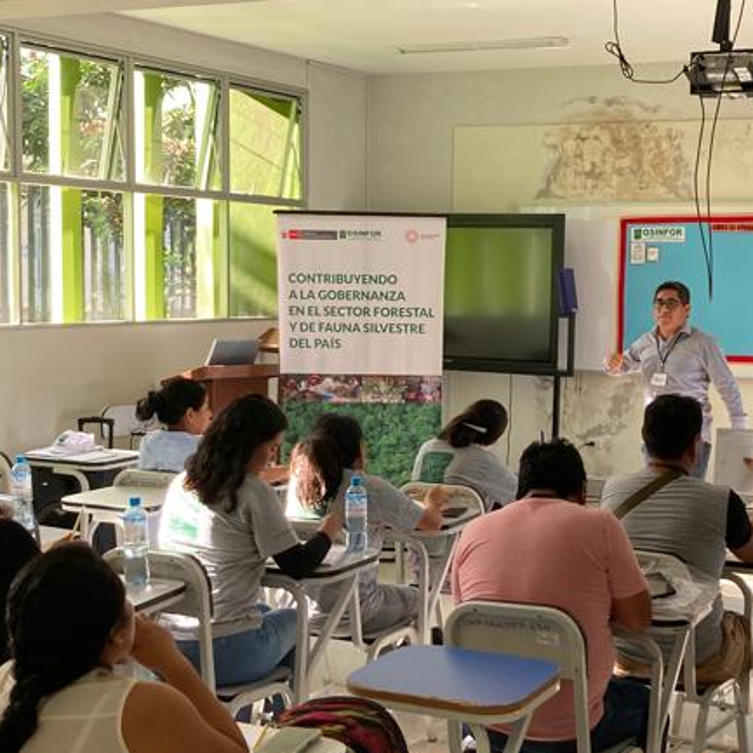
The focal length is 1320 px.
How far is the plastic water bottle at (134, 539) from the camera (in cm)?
414.5
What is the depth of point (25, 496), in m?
5.35
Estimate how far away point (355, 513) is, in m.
4.30
